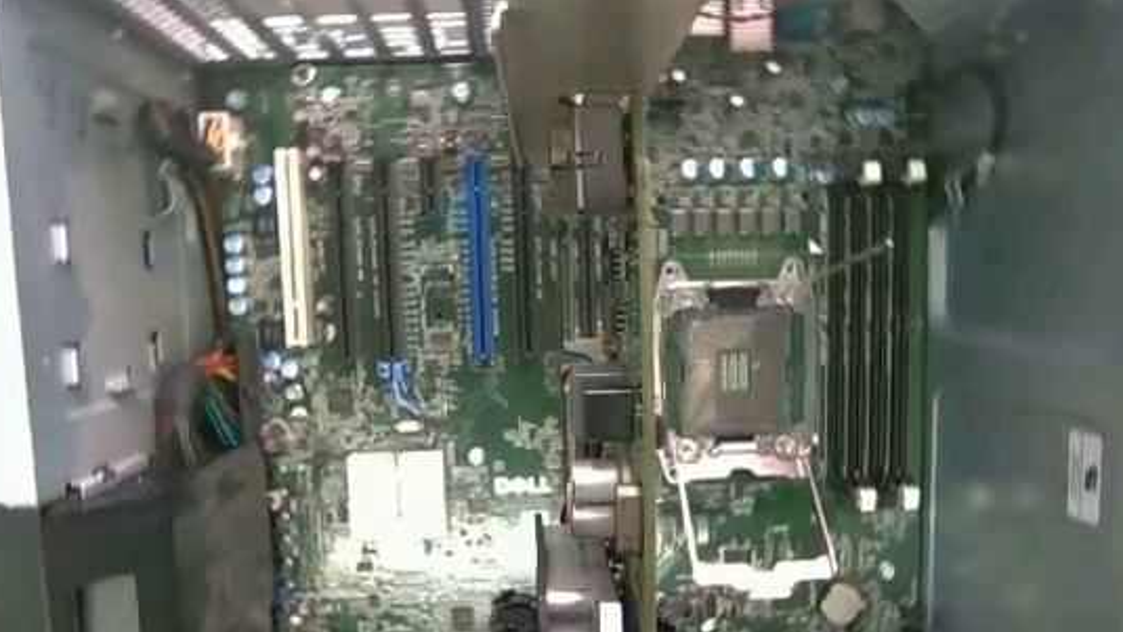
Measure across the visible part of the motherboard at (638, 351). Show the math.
True size ≈ 30.5 cm
Edges: (262, 393), (919, 320)
Size in the image = √((919 - 262)² + (393 - 320)²) = 661 px
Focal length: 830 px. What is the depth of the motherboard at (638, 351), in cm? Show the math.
Distance from the camera = focal length × true size / size in the image = 830 × 30.5 / 661 = 38.3 cm
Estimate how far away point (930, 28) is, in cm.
32.0
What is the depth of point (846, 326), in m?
0.381
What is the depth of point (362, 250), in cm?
37.2
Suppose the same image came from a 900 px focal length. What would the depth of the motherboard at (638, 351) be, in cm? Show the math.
Distance from the camera = focal length × true size / size in the image = 900 × 30.5 / 661 = 41.5 cm
